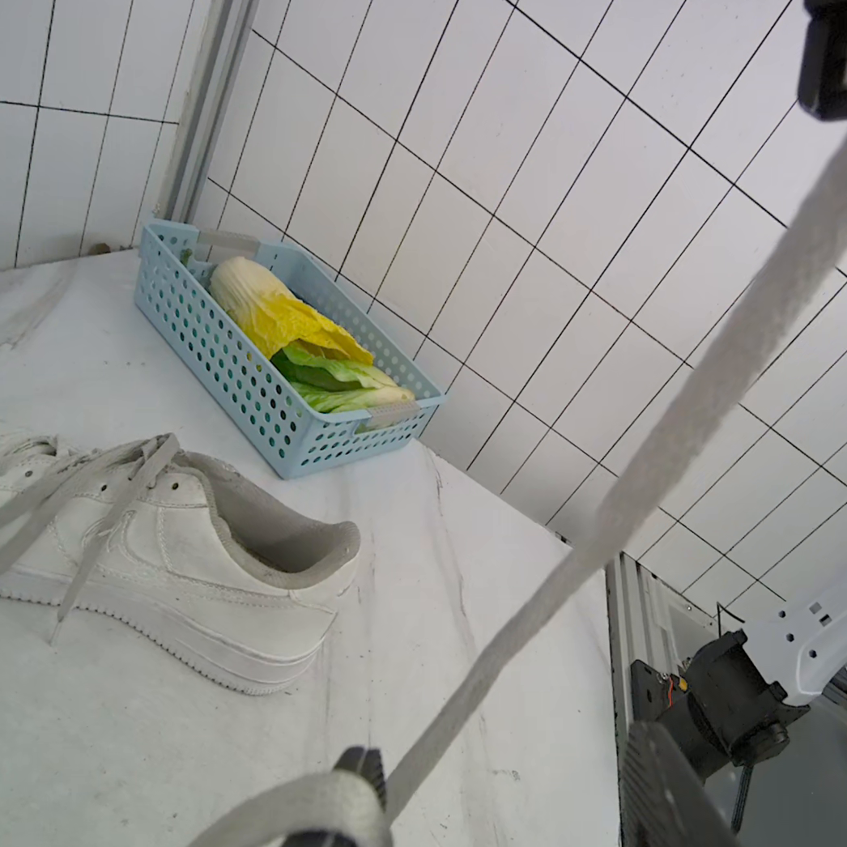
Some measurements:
The gripper's remaining advance to be level with the shoe at pixel (135, 530) is 18.1 cm.
Looking through the camera, the blue basket at pixel (303, 440) is about 46.9 cm away.
To center on the shoe at pixel (135, 530), the arm must translate left.
Relative to the end effector, the blue basket at pixel (303, 440) falls on the left.
